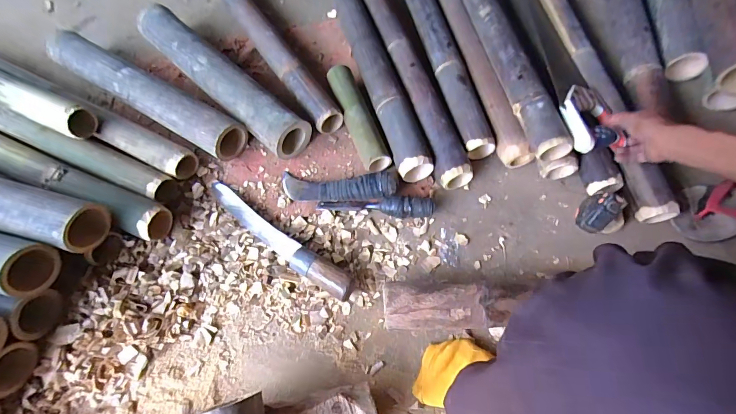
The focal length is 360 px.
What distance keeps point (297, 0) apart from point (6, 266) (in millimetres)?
744

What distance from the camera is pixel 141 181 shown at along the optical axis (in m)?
0.596

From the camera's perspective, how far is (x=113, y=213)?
56.3 centimetres

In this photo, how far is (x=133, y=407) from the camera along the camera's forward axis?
0.510m

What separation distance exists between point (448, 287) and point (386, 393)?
6.90 inches

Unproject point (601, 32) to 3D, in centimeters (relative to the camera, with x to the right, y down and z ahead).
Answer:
(46.7, -34.9, 72.1)

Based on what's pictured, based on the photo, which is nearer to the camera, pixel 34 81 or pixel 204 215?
pixel 204 215

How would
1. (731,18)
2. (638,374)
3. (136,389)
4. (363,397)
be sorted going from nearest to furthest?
(638,374) → (363,397) → (136,389) → (731,18)

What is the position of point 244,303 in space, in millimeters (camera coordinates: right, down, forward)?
(-195, 153, 570)

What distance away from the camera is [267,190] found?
2.123 feet

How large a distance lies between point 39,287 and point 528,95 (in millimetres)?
770

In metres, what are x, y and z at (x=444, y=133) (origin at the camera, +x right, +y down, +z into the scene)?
(0.132, -0.127, 0.622)

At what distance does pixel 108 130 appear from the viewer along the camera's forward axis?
65.3 cm

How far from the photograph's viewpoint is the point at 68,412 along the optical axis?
1.651ft

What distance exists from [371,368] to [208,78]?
583 millimetres

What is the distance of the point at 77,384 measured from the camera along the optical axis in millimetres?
514

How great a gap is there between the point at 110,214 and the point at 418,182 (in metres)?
0.493

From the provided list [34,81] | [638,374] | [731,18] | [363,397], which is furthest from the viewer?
[34,81]

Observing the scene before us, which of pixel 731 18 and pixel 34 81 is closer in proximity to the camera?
pixel 731 18

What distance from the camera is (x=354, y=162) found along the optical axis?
0.661 metres

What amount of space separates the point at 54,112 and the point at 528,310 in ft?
2.524

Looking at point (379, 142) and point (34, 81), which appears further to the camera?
point (34, 81)

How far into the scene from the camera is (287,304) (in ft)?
1.867
